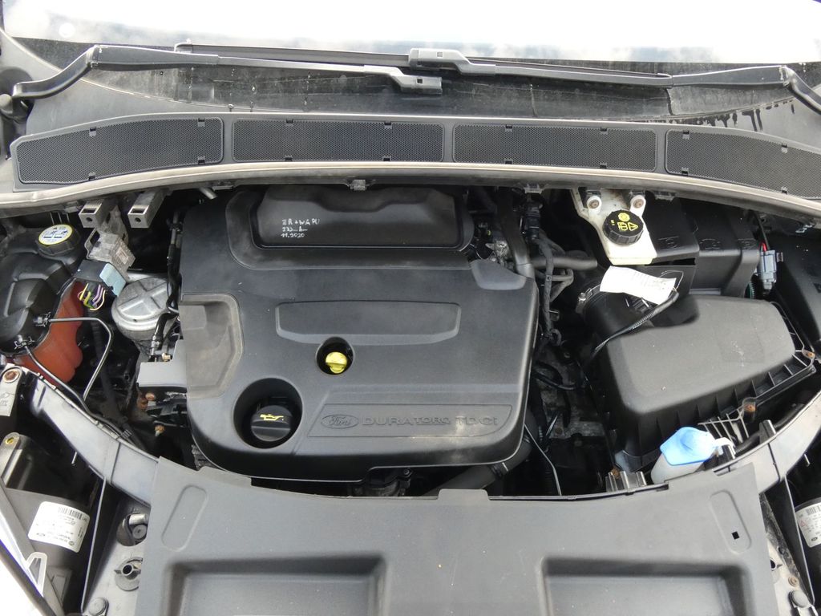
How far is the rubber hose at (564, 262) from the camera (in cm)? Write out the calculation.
Edges: (531, 262), (598, 263)
True span ~ 11.9 cm
Apparent span = sqrt((598 - 531)**2 + (263 - 262)**2) = 67 px
Focal length ~ 550 px
Depth = focal length * true span / apparent span = 550 * 11.9 / 67 = 97.7 cm
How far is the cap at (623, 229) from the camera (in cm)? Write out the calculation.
Edges: (602, 227), (643, 227)
True span ~ 6.7 cm
Apparent span = 643 - 602 = 41 px
Depth = focal length * true span / apparent span = 550 * 6.7 / 41 = 89.9 cm
